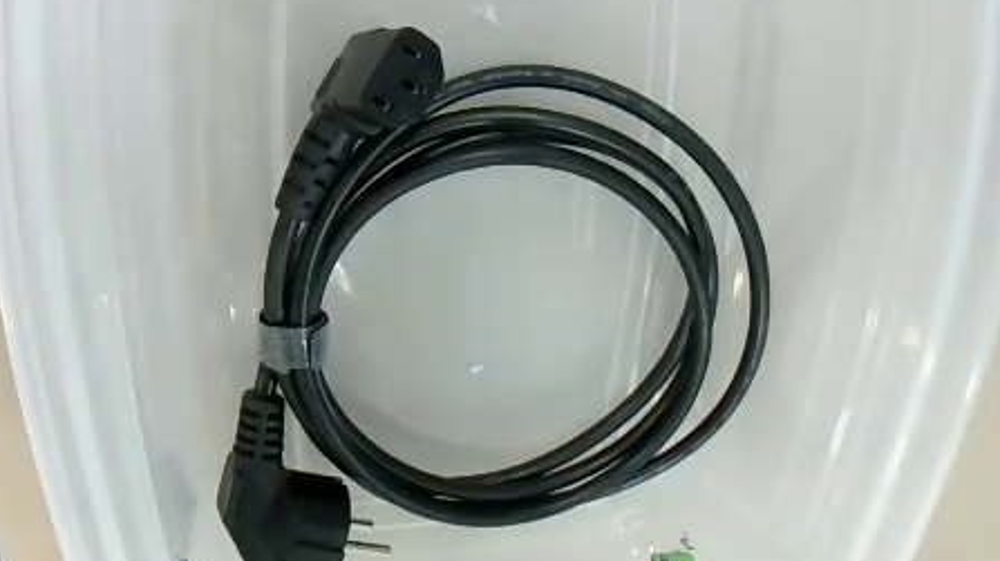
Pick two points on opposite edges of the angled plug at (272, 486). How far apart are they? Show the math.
Real span ≈ 4.0 cm
Edges: (223, 477), (350, 502)
Span in the image = √((350 − 223)² + (502 − 477)²) = 129 px
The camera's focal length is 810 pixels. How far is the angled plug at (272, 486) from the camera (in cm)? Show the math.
Distance = focal length × real span / span in the image = 810 × 4.0 / 129 = 25.1 cm
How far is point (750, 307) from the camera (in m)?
0.258
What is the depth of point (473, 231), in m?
0.244
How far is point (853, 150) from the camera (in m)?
0.237
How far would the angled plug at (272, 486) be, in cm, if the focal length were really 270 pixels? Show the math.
Distance = focal length × real span / span in the image = 270 × 4.0 / 129 = 8.4 cm
